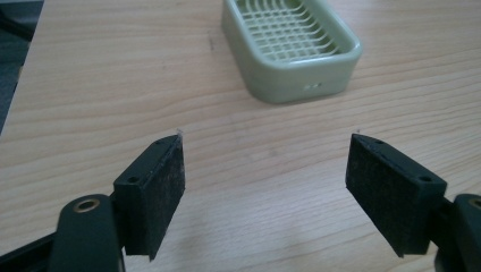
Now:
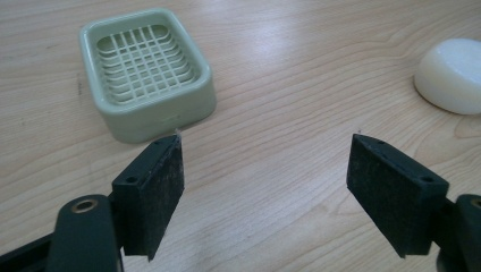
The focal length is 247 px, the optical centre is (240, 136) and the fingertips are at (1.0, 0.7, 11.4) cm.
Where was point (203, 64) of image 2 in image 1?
[353, 39]
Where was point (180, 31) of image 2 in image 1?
[321, 4]
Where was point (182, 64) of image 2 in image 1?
[318, 36]
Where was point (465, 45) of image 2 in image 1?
out of view
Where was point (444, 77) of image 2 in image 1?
out of view
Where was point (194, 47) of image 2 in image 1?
[341, 21]
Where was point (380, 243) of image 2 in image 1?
out of view
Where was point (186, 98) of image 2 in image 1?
[334, 68]
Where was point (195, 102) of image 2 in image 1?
[339, 74]
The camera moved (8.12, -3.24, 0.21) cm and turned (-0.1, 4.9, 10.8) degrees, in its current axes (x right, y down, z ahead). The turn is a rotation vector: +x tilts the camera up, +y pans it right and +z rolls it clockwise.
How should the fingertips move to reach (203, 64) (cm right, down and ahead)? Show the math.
In image 1: (353, 39)
Lens distortion: small
Without the rotation = (353, 39) rotated by (0.1, -4.9, -10.8) degrees = (309, 25)
Disparity in x = 309 - 203 = 106 px
Pixels from centre = 309 - 240 = 69 px
Depth = (focal length * move right - pixels from centre * move ahead) / disparity = (247 * 8.12 - 69 * 0.21) / 106 = (2005.64 - 14.49) / 106 = 1991.15 / 106 = 18.8 cm
Right of the camera = (x - centre x) * depth / focal length = (203 - 240) * 18.8 / 247 = -2.8 cm
Down from the camera = (y - centre y) * depth / focal length = (64 - 136) * 18.8 / 247 = -5.5 cm
From the fingertips = (right, down, depth) - fingertips = (-2.8, -5.5, 18.8) - (1.0, 0.7, 11.4) = (-3.8, -6.2, 7.4) cm
Would closing now pinch that exact spot? no
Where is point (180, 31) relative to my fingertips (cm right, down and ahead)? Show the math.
In image 1: (321, 4)
Lens distortion: small
Without the rotation = (321, 4) rotated by (0.1, -4.9, -10.8) degrees = (273, -5)
Disparity in x = 273 - 180 = 93 px
Pixels from centre = 273 - 240 = 33 px
Depth = (focal length * move right - pixels from centre * move ahead) / disparity = (247 * 8.12 - 33 * 0.21) / 93 = (2005.64 - 6.93) / 93 = 1998.71 / 93 = 21.5 cm
Right of the camera = (x - centre x) * depth / focal length = (180 - 240) * 21.5 / 247 = -5.2 cm
Down from the camera = (y - centre y) * depth / focal length = (31 - 136) * 21.5 / 247 = -9.1 cm
From the fingertips = (right, down, depth) - fingertips = (-5.2, -9.1, 21.5) - (1.0, 0.7, 11.4) = (-6.2, -9.8, 10.1) cm
Would closing now pinch that exact spot? no
